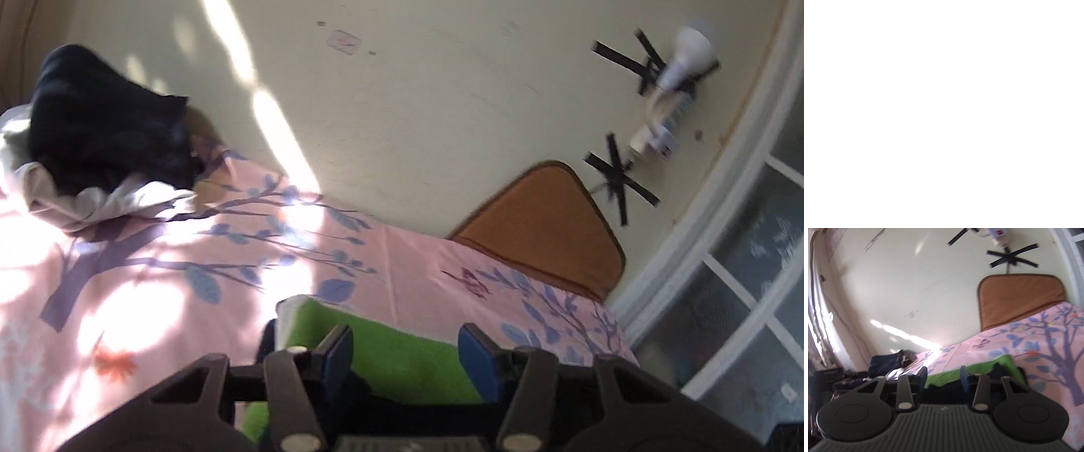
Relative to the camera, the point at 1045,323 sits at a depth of 26 cm.
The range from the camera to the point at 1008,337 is 31 cm.
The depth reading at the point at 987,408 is 5 cm.
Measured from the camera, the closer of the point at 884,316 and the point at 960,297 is the point at 960,297.
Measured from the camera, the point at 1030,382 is 16 cm away.
